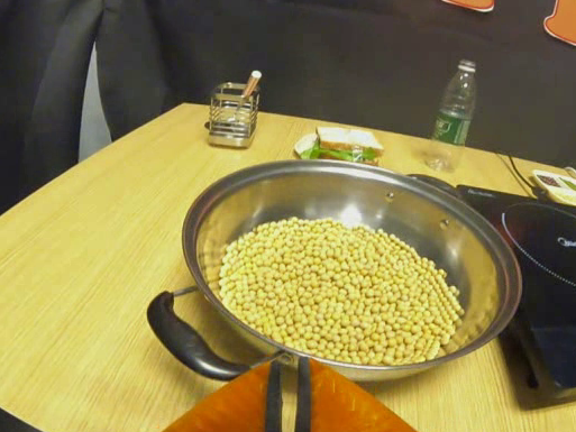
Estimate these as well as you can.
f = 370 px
how far is it the light wood-grain table seen at x=61, y=275 to the bottle seen at x=455, y=116
I need it in m. Tell me briefly. -> About 0.653 meters.
If you measured from the camera, how much farther would the bottle seen at x=455, y=116 be than the black handle seen at x=182, y=340 (m)? Tell me briefly. -> About 0.392 meters.
Who's farther from the camera here, the surface at x=148, y=54 or the shiny silver pot seen at x=353, y=232? Answer in a sentence. -> The surface at x=148, y=54 is deeper.
What's the depth to the light wood-grain table seen at x=61, y=275 (m)? Tell me briefly. -> Looks like 0.290 meters.
Work out how far the surface at x=229, y=196 is from the camera's viewpoint. I need it in m. Answer in a sentence. -> I'd say 0.333 meters.
